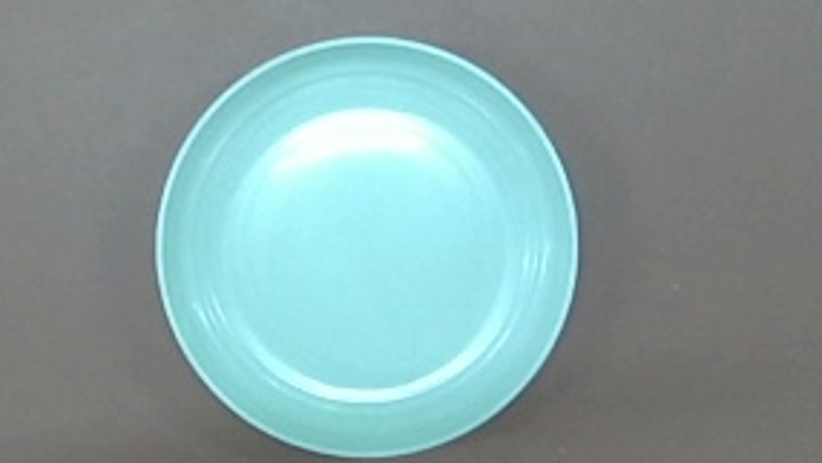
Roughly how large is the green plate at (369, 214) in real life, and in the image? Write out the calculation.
Physical size ≈ 19.6 cm
Edges: (367, 38), (367, 455)
Size in pixels = 455 - 38 = 417 px
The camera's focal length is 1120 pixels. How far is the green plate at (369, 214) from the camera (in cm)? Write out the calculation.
Distance from the camera = focal length * physical size / size in pixels = 1120 * 19.6 / 417 = 52.6 cm
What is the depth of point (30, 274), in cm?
55.0
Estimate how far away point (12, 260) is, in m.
0.549
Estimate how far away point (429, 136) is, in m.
0.531
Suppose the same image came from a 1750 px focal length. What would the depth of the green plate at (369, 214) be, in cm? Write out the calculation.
Distance from the camera = focal length * physical size / size in pixels = 1750 * 19.6 / 417 = 82.3 cm
